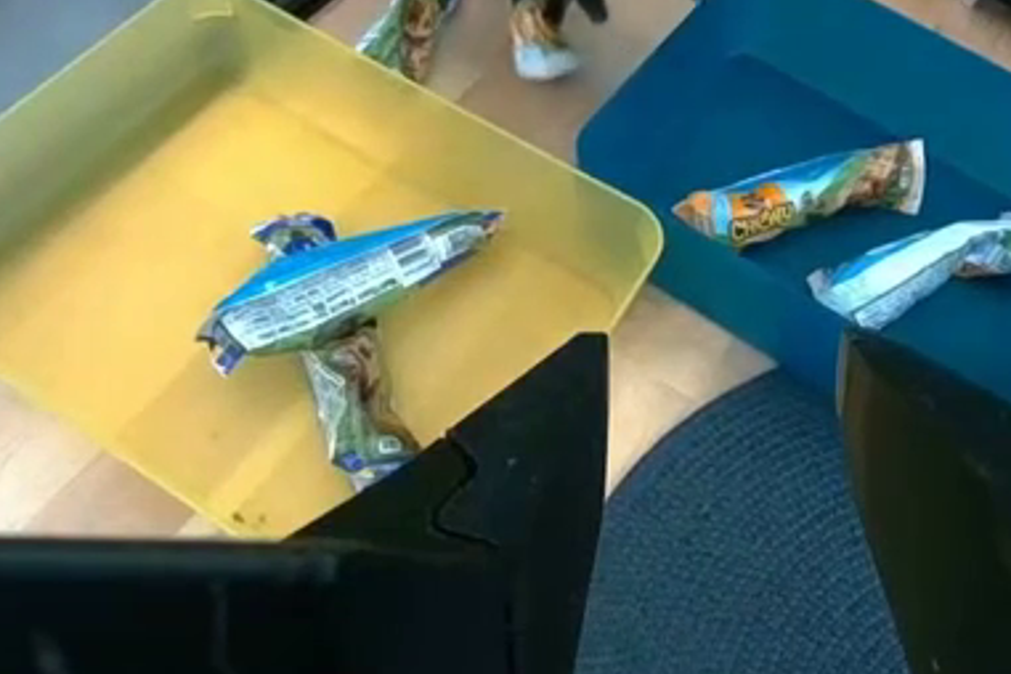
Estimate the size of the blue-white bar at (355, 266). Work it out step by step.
True size ~ 11.6 cm
Edge pixels: (212, 349), (456, 209)
Size in the image = sqrt((456 - 212)**2 + (349 - 209)**2) = 281 px
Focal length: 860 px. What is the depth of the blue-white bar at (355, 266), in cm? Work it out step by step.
Depth = focal length * true size / size in the image = 860 * 11.6 / 281 = 35.5 cm
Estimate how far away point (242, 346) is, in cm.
33.3
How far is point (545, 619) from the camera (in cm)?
7.2
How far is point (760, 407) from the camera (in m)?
0.388
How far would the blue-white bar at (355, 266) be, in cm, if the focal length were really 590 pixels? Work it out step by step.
Depth = focal length * true size / size in the image = 590 * 11.6 / 281 = 24.4 cm
